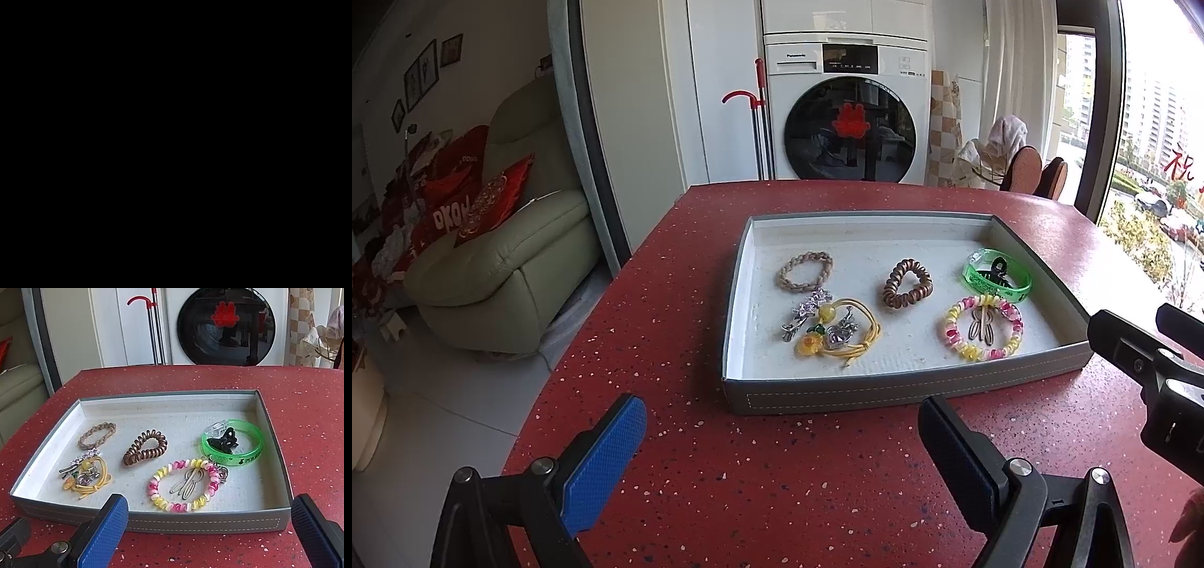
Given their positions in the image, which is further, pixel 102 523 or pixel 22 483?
pixel 22 483

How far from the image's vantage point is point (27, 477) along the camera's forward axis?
0.25 meters

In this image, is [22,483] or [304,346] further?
[304,346]

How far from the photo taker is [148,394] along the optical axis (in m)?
0.37

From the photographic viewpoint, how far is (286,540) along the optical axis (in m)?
0.18

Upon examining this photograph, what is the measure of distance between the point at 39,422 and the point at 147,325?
3.103 ft

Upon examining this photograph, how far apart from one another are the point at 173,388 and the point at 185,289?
836mm

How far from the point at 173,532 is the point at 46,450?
20.6 cm

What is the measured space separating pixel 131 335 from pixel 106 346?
239 mm

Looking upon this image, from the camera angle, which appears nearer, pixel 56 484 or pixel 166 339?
pixel 56 484

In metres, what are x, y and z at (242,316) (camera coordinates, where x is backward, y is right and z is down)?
(-1.056, 0.327, -0.545)

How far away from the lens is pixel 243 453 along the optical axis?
25.3 centimetres

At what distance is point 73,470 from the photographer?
0.944 ft

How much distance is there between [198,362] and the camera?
1.26 meters

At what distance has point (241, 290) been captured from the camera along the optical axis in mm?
985

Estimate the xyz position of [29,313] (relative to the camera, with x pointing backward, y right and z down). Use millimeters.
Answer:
(-925, -706, -542)

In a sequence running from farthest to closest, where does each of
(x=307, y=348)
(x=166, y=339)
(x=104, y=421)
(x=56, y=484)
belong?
(x=166, y=339) → (x=307, y=348) → (x=104, y=421) → (x=56, y=484)

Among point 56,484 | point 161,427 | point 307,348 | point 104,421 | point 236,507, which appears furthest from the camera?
point 307,348

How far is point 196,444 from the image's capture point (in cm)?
29.9

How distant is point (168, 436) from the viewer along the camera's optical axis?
32.3 centimetres

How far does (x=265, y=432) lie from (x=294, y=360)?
114.1cm

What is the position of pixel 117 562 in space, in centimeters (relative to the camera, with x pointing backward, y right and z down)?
(-18.8, -5.2, 11.7)

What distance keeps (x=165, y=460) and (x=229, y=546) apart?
5.07 inches
